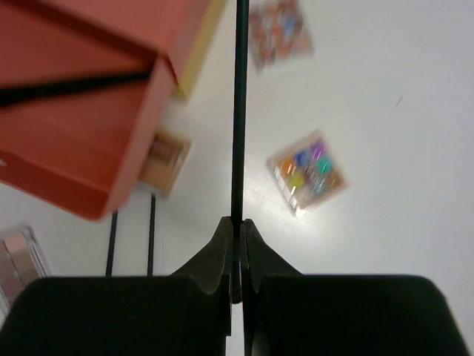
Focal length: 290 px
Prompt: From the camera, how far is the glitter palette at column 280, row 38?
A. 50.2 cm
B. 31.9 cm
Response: B.

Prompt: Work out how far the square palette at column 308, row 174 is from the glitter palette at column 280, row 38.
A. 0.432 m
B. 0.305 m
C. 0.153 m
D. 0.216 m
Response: C.

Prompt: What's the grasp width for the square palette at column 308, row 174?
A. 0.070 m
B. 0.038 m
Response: A.

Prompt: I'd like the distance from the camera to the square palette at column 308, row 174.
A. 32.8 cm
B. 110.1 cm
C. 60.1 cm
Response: A.

